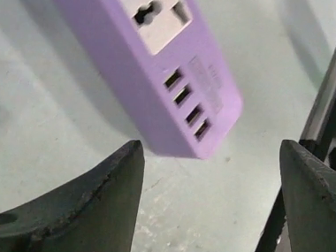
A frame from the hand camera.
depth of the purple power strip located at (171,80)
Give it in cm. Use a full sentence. The camera is separated from the purple power strip located at (171,80) by 18.1 cm.
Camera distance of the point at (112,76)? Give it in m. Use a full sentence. The point at (112,76) sits 0.182 m from the camera.
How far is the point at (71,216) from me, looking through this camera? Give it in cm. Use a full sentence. The camera sees the point at (71,216) at a depth of 8.1 cm.
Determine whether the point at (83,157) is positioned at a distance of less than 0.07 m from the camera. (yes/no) no
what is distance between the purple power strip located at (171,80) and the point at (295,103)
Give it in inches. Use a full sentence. In the real scene, the purple power strip located at (171,80) and the point at (295,103) are separated by 6.8 in, point to point.
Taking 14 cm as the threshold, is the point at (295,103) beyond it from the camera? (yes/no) yes
